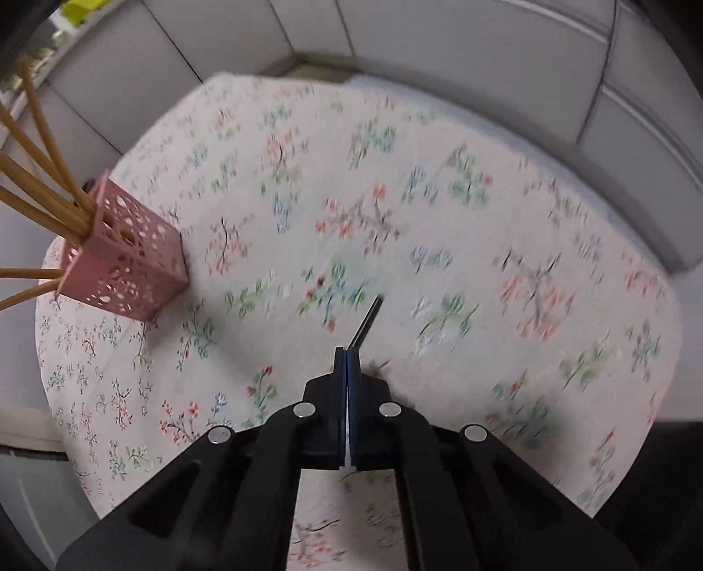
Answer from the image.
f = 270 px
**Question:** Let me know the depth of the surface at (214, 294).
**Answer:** That's 18.5 centimeters.

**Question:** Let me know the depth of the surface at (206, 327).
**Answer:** That's 17.7 centimeters.

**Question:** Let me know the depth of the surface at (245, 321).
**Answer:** That's 17.0 centimeters.

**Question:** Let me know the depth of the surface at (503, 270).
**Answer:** That's 13.8 centimeters.

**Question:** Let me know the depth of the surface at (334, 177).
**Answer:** That's 19.0 centimeters.

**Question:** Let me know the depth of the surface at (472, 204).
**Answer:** That's 15.6 centimeters.

